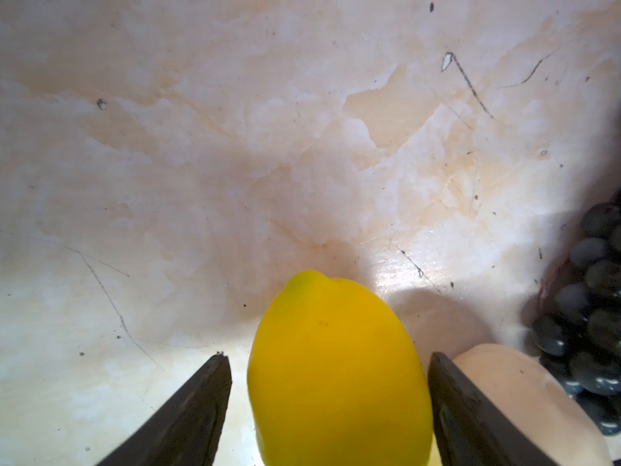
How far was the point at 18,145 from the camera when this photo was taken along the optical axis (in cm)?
10.6

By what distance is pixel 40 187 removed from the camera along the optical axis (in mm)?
109

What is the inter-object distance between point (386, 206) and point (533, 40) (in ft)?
0.31

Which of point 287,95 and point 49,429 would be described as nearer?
point 287,95

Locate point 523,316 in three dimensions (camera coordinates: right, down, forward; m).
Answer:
(0.118, 0.043, 0.139)

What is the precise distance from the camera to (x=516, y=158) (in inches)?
4.72

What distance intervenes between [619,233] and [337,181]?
12.6cm

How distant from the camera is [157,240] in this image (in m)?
0.12

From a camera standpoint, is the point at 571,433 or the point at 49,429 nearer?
the point at 571,433

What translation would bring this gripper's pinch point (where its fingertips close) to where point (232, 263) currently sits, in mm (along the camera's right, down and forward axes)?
(-41, -34, 25)

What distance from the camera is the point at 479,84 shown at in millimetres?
111

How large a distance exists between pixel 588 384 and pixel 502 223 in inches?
2.94

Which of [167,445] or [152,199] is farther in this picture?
[152,199]

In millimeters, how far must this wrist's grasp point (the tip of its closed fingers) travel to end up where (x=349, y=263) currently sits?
46

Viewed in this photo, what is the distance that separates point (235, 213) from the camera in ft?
0.38

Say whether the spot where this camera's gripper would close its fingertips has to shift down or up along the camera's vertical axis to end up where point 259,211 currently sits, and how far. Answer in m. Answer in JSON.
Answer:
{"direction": "up", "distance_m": 0.056}

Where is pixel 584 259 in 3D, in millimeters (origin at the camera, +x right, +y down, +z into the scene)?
(133, 12, 119)

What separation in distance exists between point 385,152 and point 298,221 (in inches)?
1.93

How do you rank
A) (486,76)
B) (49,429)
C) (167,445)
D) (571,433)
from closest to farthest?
(167,445) → (571,433) → (486,76) → (49,429)

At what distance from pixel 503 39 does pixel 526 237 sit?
0.293 ft

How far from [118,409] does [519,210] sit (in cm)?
21.7

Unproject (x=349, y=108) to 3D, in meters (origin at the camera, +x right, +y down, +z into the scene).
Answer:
(0.017, -0.050, 0.110)

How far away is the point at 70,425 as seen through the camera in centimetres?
13.3

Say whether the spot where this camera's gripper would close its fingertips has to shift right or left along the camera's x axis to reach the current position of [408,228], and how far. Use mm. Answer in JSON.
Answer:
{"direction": "right", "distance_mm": 42}

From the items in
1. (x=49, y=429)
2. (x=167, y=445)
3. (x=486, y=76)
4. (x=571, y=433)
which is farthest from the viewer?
(x=49, y=429)

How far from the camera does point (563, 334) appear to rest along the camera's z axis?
0.398 feet

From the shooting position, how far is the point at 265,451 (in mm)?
83
